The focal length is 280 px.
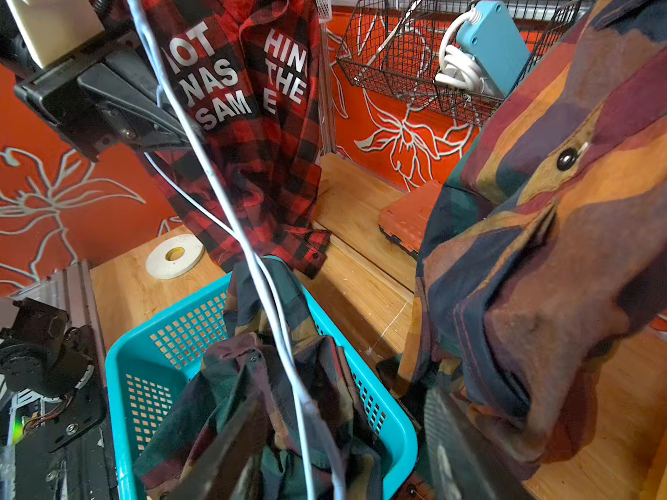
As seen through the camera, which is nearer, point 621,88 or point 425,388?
point 621,88

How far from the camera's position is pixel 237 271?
0.409 m

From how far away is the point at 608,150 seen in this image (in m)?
0.122

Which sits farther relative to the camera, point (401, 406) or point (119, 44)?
point (401, 406)

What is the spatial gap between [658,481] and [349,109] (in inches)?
34.88

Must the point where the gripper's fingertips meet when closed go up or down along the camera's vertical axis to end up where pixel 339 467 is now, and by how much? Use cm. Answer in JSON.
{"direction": "down", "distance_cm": 15.3}

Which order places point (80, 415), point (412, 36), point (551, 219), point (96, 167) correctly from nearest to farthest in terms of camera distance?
point (551, 219) < point (80, 415) < point (412, 36) < point (96, 167)

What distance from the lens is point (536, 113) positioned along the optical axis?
8.92 inches

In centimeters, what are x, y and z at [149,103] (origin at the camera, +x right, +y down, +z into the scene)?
(-13.4, -10.1, 21.2)

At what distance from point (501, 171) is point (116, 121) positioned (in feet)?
1.064

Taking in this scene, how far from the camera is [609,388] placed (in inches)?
15.28

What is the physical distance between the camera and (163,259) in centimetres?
66.5

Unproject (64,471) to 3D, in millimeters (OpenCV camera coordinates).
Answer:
(-363, 280, 408)

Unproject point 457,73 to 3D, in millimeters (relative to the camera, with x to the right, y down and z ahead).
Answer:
(157, -206, 337)

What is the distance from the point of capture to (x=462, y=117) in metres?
0.554

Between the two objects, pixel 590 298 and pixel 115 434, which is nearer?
pixel 590 298

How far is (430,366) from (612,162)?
0.353m

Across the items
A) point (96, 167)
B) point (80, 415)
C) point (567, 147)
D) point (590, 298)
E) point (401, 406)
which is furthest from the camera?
point (96, 167)

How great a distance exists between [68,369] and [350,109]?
2.667 ft

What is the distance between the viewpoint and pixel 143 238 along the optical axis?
0.764 m

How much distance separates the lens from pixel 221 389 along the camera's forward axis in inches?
14.41

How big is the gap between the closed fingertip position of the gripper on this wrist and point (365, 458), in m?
0.270

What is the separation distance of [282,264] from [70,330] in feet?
1.428

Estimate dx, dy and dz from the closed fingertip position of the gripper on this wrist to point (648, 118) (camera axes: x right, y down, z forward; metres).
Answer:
(0.121, -0.098, 0.009)

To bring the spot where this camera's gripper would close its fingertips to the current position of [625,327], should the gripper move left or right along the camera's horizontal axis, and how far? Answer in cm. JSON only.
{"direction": "right", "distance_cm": 6.4}

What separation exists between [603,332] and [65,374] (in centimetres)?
63.3

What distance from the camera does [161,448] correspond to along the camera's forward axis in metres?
0.299
